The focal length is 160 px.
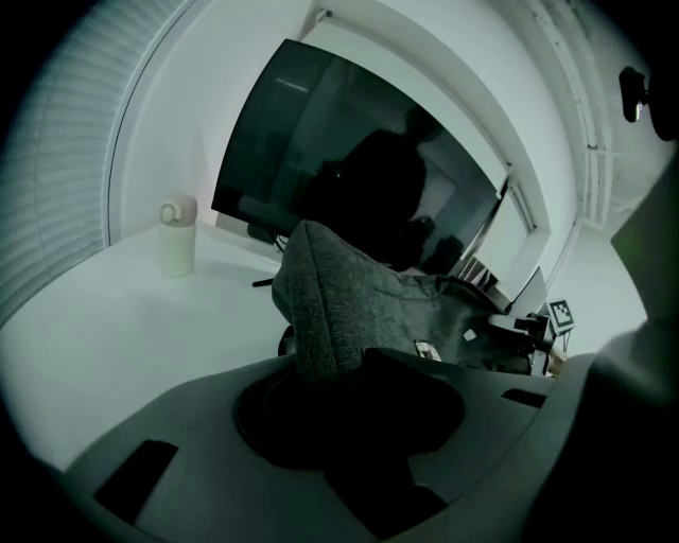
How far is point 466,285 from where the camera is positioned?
277 mm

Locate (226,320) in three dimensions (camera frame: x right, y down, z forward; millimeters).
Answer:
(-175, 76, 206)

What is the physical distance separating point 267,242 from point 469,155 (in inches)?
22.63

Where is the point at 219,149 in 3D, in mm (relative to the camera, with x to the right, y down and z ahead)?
(-399, -397, 367)

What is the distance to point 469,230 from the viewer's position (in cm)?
35.7

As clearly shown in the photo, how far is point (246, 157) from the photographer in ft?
0.757

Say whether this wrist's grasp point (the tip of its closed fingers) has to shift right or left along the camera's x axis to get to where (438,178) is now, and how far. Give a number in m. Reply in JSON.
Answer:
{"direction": "right", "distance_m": 0.199}

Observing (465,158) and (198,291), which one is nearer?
(198,291)

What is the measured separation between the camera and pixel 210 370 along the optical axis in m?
0.141

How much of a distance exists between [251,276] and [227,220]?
26.0cm

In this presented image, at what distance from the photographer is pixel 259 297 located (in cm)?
27.4

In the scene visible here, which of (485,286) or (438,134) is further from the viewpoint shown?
(485,286)

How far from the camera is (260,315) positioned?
0.799ft

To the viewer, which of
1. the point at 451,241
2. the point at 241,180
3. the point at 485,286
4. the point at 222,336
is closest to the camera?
the point at 222,336

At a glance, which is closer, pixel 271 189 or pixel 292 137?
pixel 292 137

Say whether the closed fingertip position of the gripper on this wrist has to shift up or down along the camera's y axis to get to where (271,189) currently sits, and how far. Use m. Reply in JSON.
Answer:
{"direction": "up", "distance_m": 0.208}

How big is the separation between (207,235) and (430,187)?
570 millimetres

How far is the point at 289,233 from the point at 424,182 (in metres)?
0.305

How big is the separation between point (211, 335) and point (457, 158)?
1.820 feet

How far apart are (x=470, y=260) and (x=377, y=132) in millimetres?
1107

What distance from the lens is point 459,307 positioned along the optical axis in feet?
0.882

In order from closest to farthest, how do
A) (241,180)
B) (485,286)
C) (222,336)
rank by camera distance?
(222,336), (241,180), (485,286)

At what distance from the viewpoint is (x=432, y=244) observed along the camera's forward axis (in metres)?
0.369

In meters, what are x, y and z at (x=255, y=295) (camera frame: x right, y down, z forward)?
(-0.161, 0.046, 0.274)

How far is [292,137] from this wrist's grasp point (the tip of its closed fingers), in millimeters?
324

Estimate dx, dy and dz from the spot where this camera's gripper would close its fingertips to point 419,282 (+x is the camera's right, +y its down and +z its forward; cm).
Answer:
(13.5, -3.2, 16.8)

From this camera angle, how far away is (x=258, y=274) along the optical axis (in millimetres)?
327
